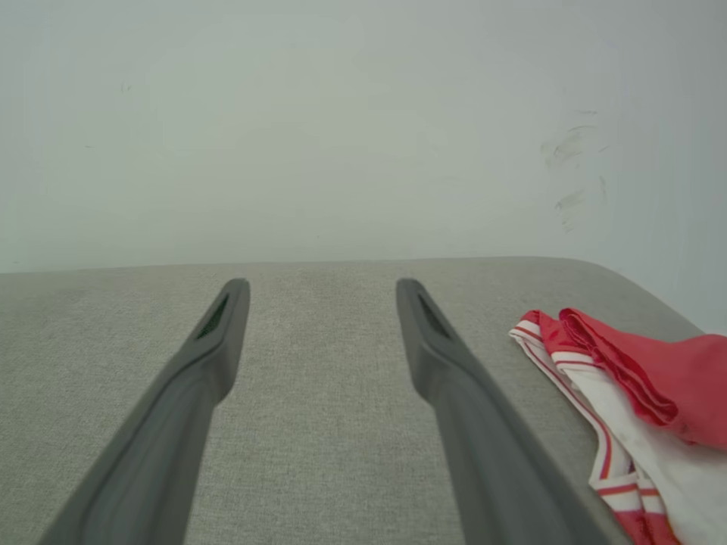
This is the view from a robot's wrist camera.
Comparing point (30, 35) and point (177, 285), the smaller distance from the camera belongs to point (177, 285).
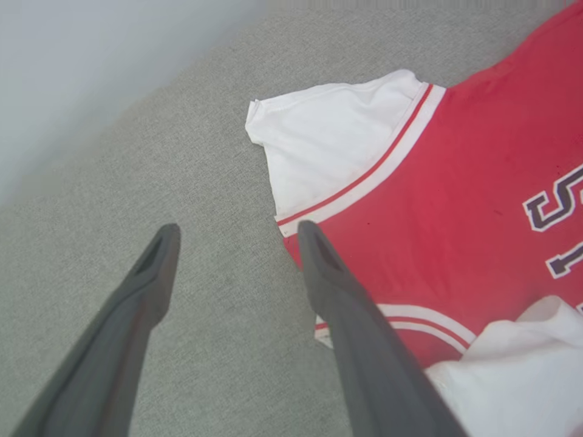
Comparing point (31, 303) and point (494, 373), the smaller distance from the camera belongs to point (494, 373).
